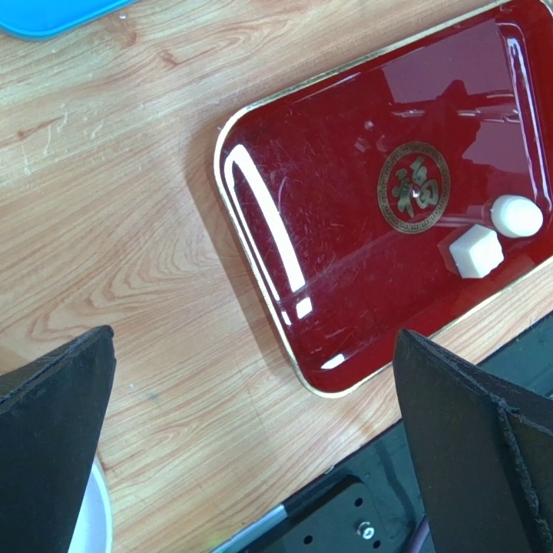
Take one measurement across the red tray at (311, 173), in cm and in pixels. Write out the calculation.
True size ≈ 17.0 cm
Edges: (366, 57), (473, 308)
Apparent size = √((473 - 366)² + (308 - 57)²) = 273 px
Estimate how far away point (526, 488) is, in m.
0.076
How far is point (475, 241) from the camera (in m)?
0.311
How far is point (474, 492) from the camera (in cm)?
9.4
